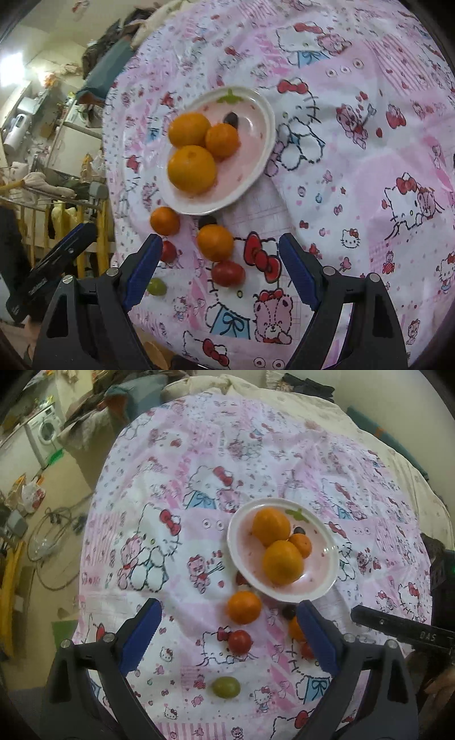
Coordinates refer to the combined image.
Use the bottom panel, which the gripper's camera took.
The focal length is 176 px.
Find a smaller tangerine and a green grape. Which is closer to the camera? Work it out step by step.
Smaller tangerine: at (301, 544), depth ≈ 25.9 cm
Green grape: at (227, 686), depth ≈ 15.5 cm
Compare the depths: 15.5 < 25.9
Answer: green grape
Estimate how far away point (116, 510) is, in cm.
26.8
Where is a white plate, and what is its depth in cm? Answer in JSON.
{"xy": [326, 545], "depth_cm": 28.4}
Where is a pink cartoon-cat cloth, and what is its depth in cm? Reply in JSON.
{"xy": [158, 489], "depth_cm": 27.3}
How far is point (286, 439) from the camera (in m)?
0.421
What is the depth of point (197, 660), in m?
0.179
